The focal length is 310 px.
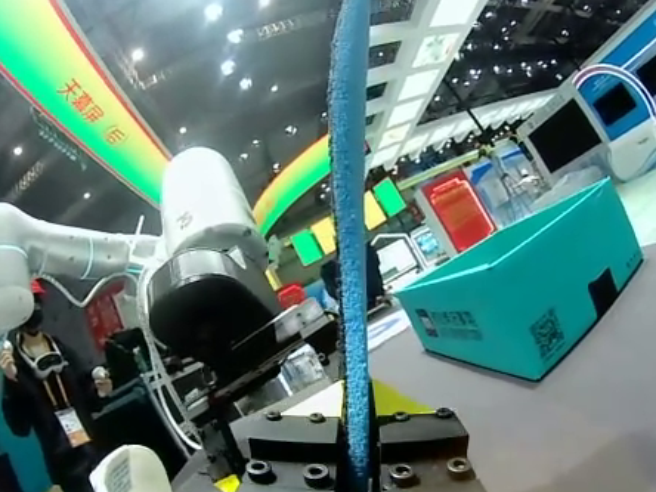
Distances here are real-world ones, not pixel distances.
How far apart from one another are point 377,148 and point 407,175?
1.11 metres

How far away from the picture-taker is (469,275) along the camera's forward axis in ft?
1.03

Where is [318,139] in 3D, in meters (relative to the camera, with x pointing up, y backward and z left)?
(2.705, -7.663, 0.279)

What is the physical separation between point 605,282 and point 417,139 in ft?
29.28

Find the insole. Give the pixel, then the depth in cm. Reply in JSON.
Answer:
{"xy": [352, 195], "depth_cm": 7.2}

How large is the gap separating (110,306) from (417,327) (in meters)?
5.99

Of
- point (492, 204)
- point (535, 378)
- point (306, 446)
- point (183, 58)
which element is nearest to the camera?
point (306, 446)

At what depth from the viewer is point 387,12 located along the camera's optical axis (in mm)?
5106

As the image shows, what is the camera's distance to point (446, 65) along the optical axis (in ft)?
21.46

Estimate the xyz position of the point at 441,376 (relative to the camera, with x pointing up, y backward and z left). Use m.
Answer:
(-0.201, -0.434, -0.173)

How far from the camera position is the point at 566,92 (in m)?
4.43

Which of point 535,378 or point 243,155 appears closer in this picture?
point 535,378

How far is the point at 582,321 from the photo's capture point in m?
0.27

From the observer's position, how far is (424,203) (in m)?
7.63

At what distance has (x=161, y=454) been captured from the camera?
4.754 feet

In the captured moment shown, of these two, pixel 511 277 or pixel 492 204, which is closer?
pixel 511 277

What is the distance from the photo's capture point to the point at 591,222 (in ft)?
0.96

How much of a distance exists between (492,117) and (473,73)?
4.968ft
